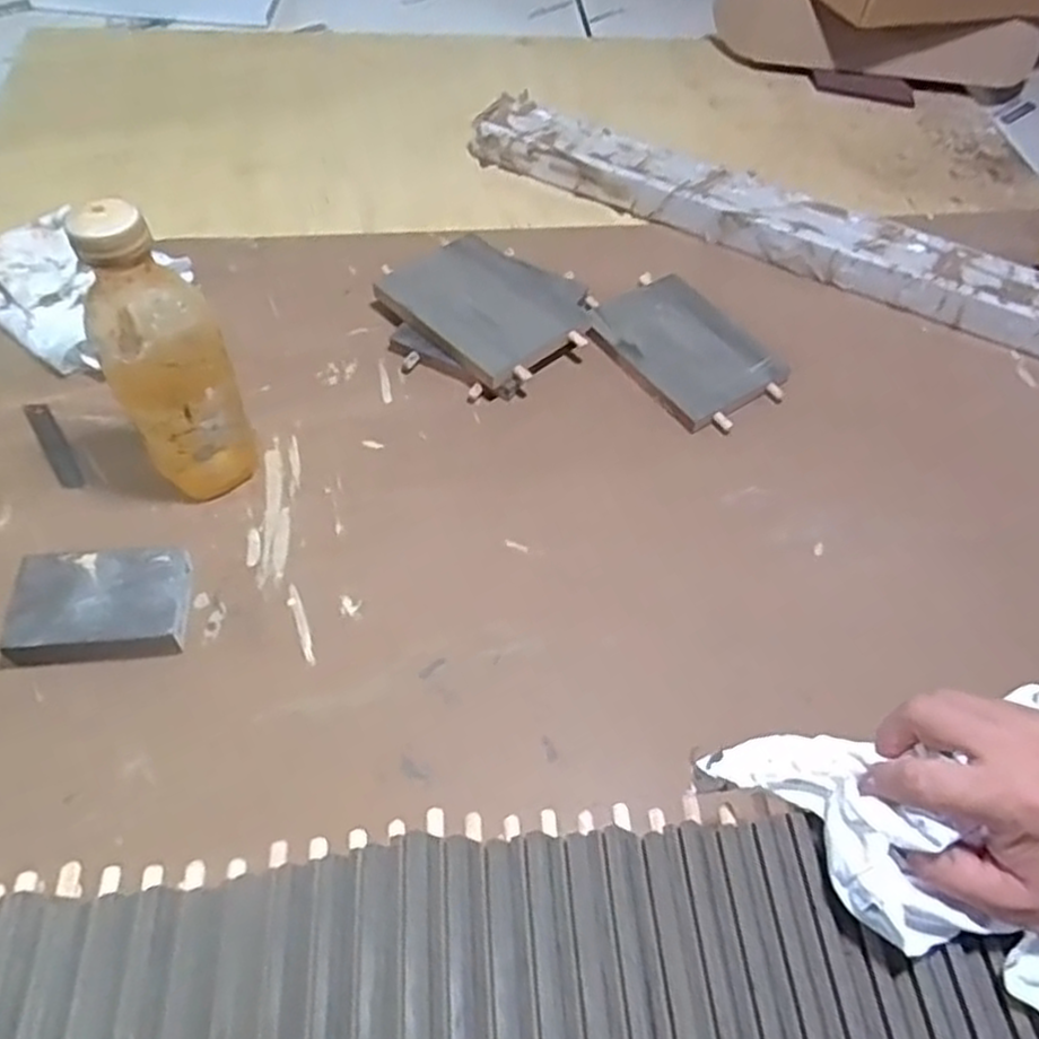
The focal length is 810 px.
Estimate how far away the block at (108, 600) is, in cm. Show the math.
Edges: (6, 612), (191, 600)
Actual size: about 11.8 cm
Apparent size = sqrt((191 - 6)^2 + (612 - 600)^2) = 185 px
Depth = focal length * actual size / apparent size = 810 * 11.8 / 185 = 51.7 cm
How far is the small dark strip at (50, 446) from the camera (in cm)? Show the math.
Edges: (34, 403), (77, 488)
Actual size: about 7.1 cm
Apparent size = sqrt((77 - 34)^2 + (488 - 403)^2) = 95 px
Depth = focal length * actual size / apparent size = 810 * 7.1 / 95 = 60.5 cm
